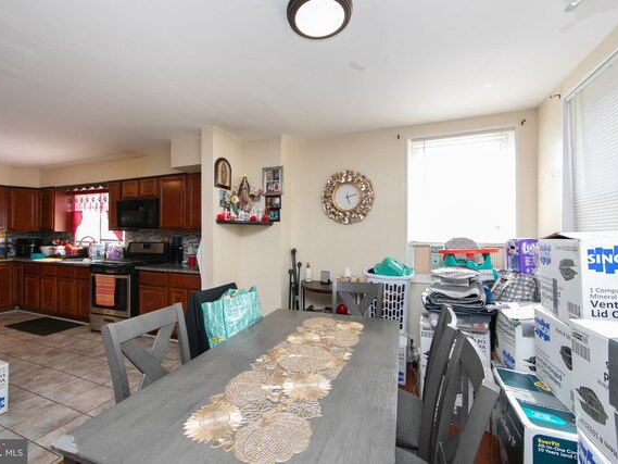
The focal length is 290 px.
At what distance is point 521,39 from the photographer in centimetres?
176

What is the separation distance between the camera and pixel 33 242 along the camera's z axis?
490 centimetres

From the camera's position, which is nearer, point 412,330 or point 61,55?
point 61,55

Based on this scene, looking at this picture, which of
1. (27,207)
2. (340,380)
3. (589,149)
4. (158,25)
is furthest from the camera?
(27,207)

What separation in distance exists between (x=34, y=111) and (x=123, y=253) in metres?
2.33

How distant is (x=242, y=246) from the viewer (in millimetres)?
3602

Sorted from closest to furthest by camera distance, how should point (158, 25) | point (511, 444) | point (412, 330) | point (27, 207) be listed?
1. point (511, 444)
2. point (158, 25)
3. point (412, 330)
4. point (27, 207)

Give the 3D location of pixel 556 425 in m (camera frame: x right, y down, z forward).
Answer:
(0.96, 0.75, 1.16)

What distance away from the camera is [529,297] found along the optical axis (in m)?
2.08

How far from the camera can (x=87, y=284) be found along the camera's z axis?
13.1 ft

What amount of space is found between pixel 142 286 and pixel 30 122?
2104mm

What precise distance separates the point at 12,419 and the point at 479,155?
175 inches

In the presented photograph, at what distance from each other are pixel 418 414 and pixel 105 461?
132cm

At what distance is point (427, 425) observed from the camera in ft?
3.85

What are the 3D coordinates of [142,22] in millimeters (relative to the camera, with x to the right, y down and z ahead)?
(-912, -1147, 1552)

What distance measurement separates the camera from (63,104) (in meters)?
2.53

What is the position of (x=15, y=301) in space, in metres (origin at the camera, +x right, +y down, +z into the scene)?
(-4.91, 1.16, 4.67)

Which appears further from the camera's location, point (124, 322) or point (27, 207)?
point (27, 207)

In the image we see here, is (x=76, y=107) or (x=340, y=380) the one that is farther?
(x=76, y=107)

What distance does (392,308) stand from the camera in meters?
2.78

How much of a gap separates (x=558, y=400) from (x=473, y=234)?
75.0 inches

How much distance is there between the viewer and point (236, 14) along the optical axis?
1514 millimetres

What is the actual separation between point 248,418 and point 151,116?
116 inches
